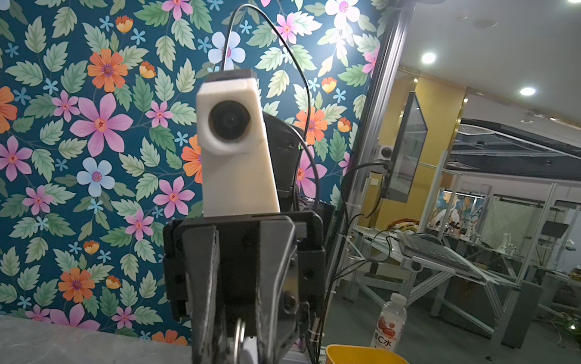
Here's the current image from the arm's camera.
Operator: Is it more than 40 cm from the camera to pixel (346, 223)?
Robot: Yes.
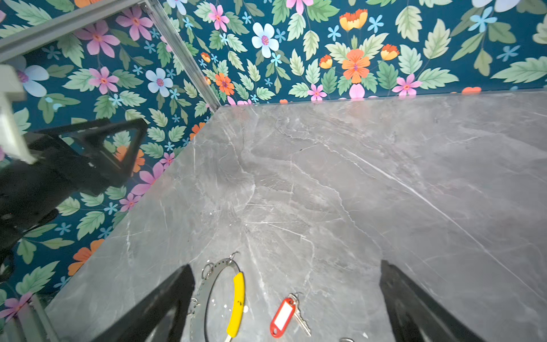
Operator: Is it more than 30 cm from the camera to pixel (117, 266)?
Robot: Yes.
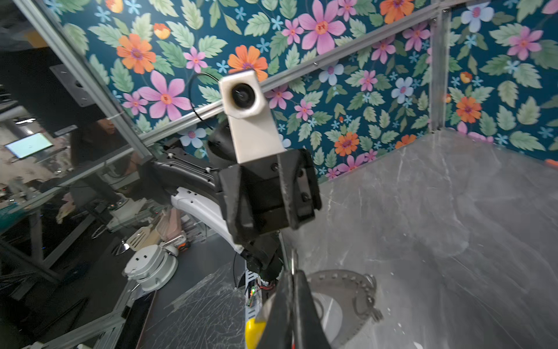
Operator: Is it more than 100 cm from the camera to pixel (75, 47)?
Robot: No.
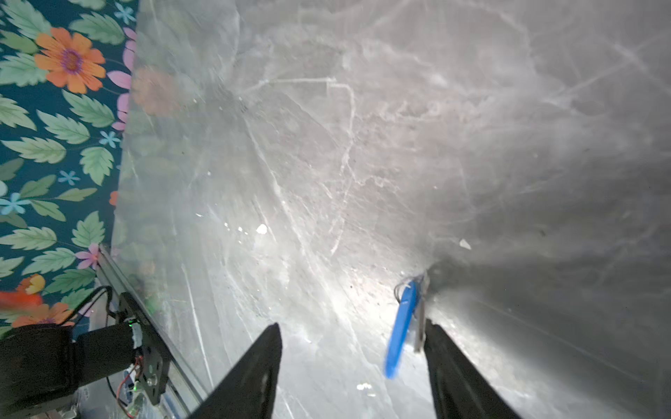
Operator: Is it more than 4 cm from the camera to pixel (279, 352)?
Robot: Yes.
